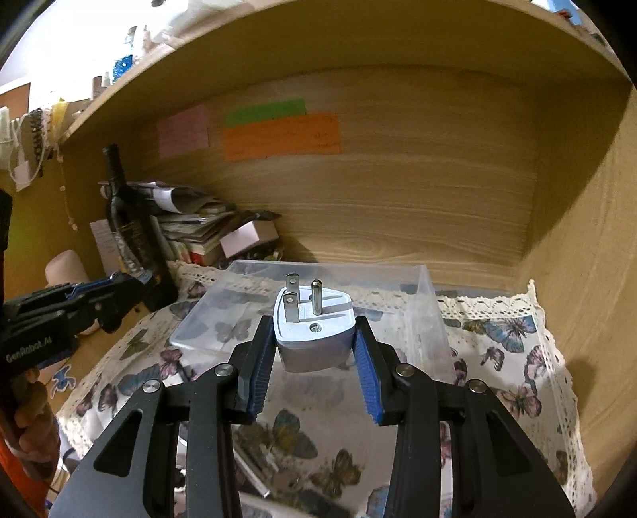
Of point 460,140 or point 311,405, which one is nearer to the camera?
point 311,405

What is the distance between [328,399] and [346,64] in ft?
1.319

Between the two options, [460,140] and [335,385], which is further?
[460,140]

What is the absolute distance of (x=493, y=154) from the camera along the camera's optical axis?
0.821ft

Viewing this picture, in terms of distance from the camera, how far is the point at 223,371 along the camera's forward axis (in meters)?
0.073

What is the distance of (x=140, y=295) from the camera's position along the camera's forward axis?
0.456 ft

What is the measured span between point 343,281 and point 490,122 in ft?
1.032

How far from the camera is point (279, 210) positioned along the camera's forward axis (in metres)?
0.409

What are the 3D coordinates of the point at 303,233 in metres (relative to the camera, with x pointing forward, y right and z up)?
(0.416, -0.014, 0.052)

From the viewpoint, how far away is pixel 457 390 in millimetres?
64

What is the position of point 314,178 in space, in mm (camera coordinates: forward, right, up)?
(363, 4, 131)

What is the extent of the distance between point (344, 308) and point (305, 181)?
29.7 centimetres

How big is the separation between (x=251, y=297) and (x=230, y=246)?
0.087m

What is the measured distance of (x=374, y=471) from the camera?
0.485ft

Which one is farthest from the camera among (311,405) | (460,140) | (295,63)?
(460,140)

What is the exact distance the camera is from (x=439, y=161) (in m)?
0.289

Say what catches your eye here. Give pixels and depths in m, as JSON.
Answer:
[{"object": "white three-pin plug adapter", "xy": [314, 326], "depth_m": 0.108}, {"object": "butterfly-print cloth", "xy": [498, 359], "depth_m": 0.216}]

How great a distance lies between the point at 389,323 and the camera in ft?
0.996
